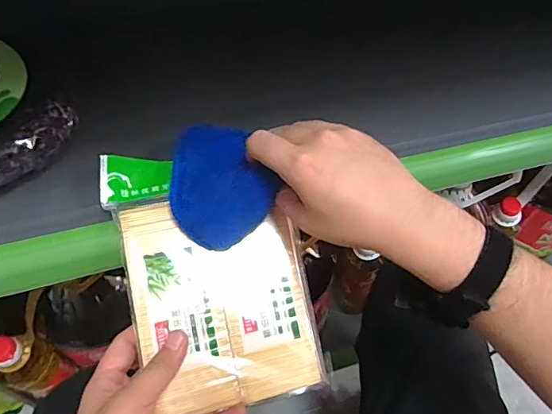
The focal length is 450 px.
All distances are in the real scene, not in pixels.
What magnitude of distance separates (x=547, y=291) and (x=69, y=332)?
50.7cm

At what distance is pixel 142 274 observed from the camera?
357 millimetres

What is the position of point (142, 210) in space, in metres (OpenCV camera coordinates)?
(-0.104, 0.003, 0.369)

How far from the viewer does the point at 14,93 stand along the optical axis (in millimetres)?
399

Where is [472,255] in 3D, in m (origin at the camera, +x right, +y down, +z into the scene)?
(0.125, 0.031, 0.274)

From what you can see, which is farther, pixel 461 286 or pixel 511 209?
pixel 511 209

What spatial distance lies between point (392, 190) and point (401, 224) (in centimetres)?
2.3

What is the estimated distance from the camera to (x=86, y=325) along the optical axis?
0.547m

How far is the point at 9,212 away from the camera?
1.326ft

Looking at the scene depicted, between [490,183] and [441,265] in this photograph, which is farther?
[490,183]

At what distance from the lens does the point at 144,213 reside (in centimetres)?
36.9

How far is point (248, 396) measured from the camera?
1.148ft

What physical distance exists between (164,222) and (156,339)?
90 mm

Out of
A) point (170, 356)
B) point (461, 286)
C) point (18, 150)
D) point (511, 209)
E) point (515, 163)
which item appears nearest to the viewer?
point (461, 286)

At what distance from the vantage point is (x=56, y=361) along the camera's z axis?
613 millimetres

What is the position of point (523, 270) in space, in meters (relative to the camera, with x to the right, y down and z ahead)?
(0.159, 0.041, 0.273)

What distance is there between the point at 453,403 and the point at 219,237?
0.305 meters

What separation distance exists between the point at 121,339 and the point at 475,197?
0.466m

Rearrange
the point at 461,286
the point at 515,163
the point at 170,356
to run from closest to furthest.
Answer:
the point at 461,286 → the point at 170,356 → the point at 515,163

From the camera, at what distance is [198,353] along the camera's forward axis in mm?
351

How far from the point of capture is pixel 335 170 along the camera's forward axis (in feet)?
0.945

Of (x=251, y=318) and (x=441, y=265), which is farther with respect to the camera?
(x=251, y=318)

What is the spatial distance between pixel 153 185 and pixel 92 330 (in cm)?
24.7
